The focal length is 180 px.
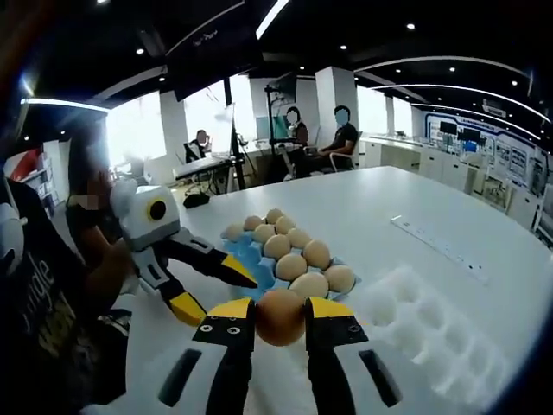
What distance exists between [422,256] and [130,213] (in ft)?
1.530

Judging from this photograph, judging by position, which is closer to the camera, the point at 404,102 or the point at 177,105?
the point at 177,105

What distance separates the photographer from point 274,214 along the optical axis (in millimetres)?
377

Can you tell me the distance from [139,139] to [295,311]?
5.227 meters

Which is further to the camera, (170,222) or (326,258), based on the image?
(326,258)

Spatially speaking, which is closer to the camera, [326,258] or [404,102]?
[326,258]

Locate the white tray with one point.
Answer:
(432, 333)

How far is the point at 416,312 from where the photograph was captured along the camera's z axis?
14.6 centimetres

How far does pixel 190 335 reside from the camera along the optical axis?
0.184 meters

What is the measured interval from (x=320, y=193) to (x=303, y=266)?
0.411m

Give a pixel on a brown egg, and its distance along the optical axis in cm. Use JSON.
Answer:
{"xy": [280, 316], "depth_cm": 9.9}

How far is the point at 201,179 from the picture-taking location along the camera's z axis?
8.095 feet

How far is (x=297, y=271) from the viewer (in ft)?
0.744

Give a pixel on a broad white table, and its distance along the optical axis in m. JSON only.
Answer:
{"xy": [415, 203], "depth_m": 0.472}

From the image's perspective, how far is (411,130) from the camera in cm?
551.2

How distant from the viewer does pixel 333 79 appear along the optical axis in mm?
3310

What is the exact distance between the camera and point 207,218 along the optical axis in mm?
504

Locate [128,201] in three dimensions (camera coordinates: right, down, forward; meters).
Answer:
(-0.170, -0.014, 0.152)

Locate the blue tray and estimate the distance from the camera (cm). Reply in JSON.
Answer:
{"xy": [259, 270], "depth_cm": 25.3}

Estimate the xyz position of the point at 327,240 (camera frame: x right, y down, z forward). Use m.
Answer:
(0.096, 0.054, 0.359)

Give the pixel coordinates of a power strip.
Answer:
(441, 246)

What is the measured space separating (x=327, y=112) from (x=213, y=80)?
401.9cm
